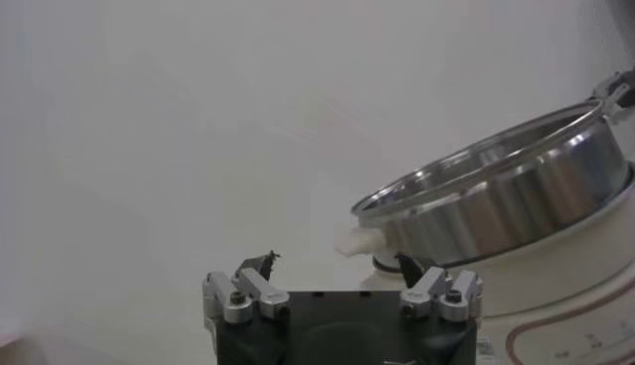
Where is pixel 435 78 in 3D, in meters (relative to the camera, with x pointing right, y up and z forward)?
(0.269, 0.249, 0.746)

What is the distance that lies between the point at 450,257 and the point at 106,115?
24.62 inches

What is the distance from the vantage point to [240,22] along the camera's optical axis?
0.660 meters

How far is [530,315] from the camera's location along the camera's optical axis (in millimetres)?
273

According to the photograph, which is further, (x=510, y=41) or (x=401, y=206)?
(x=510, y=41)

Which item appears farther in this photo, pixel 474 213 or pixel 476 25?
pixel 476 25

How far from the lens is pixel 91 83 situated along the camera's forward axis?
594mm

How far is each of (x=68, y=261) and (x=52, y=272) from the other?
0.032 metres

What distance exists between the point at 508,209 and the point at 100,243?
2.113ft

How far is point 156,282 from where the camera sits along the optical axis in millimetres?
606

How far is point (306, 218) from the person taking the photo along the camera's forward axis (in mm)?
669

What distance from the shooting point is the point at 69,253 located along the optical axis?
579 mm

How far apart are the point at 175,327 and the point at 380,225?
19.00 inches

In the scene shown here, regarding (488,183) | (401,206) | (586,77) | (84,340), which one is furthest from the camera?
(586,77)

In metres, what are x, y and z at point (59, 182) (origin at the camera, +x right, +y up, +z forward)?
(-0.462, 0.009, 0.579)

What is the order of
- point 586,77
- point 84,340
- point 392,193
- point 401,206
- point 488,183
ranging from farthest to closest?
point 586,77, point 84,340, point 392,193, point 401,206, point 488,183

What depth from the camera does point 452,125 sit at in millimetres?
748

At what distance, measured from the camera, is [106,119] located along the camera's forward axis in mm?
598

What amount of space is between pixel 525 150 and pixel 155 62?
2.070ft

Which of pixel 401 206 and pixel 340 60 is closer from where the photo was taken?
pixel 401 206

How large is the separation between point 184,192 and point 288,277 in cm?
26.1

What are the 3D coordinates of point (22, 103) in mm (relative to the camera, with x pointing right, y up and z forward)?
(-520, 148, 571)

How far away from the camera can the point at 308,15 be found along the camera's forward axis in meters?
0.692
